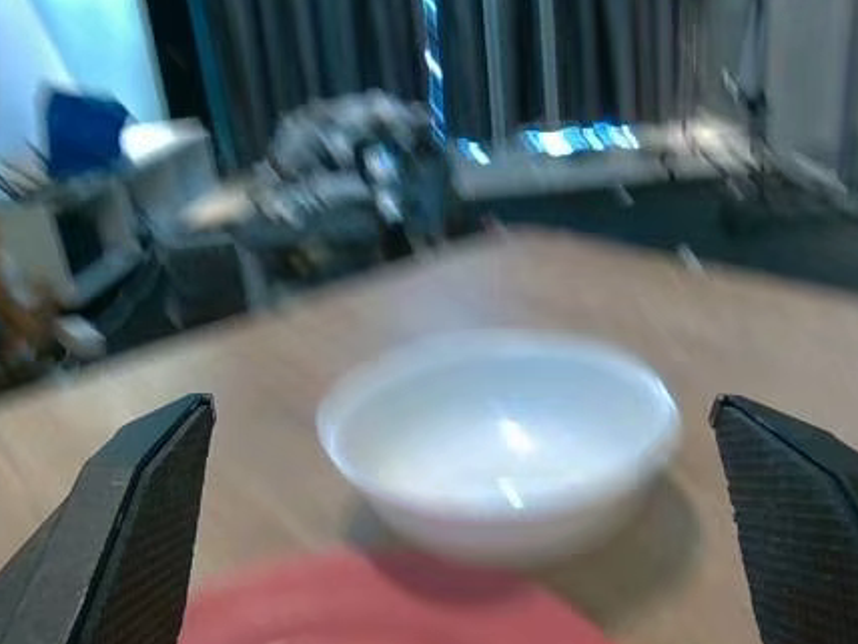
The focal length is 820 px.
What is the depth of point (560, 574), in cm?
31.3
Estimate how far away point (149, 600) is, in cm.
8.0
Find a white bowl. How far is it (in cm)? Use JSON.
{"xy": [496, 444], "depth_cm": 39.9}
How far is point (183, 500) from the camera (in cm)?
9.2
